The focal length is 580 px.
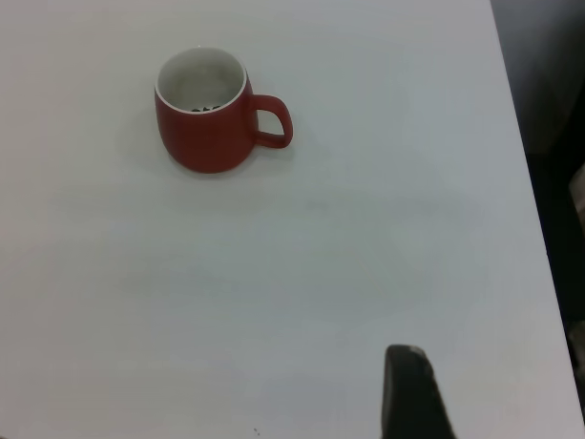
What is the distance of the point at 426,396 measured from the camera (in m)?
0.103

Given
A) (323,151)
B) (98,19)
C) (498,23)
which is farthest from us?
(498,23)

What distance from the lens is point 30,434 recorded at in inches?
17.21

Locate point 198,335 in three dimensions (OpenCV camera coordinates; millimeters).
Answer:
(-78, 96, 480)

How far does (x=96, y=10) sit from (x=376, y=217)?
411 mm

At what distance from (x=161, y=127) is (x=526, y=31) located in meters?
0.673

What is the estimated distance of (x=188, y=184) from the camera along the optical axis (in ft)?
1.825

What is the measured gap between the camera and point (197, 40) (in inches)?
25.82

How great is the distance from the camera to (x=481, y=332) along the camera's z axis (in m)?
0.486

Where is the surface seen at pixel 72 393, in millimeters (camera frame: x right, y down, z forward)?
(-172, 136, 454)

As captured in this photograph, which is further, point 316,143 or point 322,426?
point 316,143

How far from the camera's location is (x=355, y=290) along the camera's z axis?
1.651ft

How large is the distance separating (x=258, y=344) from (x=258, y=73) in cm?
30.5

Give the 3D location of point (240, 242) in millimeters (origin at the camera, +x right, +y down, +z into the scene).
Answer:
(-48, 21, 525)

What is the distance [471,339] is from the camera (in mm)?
483

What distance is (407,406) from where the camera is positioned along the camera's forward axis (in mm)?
98

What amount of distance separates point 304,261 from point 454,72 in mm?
284

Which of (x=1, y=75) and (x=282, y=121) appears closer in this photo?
(x=282, y=121)

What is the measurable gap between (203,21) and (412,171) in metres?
0.301

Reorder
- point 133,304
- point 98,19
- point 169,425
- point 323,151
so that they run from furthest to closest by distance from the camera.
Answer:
point 98,19, point 323,151, point 133,304, point 169,425

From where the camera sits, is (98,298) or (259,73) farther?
(259,73)

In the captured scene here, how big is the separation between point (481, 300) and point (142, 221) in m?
0.309

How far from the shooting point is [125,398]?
0.452 meters
